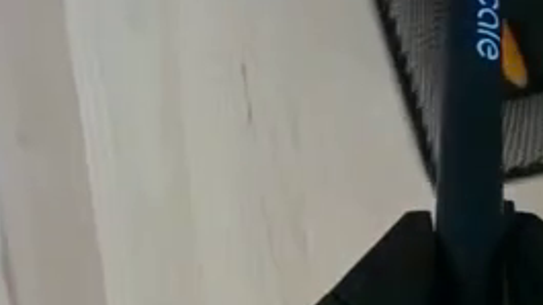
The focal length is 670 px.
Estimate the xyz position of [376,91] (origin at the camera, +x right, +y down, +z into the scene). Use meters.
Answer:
(0.038, -0.022, 0.234)

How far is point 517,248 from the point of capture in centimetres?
8.8

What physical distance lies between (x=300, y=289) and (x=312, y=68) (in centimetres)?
8.8

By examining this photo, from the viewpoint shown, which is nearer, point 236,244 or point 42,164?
point 236,244

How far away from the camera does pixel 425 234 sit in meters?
0.094

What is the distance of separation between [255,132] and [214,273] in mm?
64

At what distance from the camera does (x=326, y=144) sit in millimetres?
247

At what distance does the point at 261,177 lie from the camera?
0.262 meters

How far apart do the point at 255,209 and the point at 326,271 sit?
0.037 metres

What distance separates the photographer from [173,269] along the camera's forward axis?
0.951 ft

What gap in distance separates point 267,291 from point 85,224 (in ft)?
0.281

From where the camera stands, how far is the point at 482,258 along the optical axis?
0.086 m

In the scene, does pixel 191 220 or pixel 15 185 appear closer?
pixel 191 220

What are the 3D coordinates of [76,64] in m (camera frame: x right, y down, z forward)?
(-0.076, -0.036, 0.285)

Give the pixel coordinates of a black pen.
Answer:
(468, 64)

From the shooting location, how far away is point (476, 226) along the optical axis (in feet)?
0.286

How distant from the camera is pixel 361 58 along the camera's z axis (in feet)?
0.769

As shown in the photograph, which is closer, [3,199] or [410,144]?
[410,144]
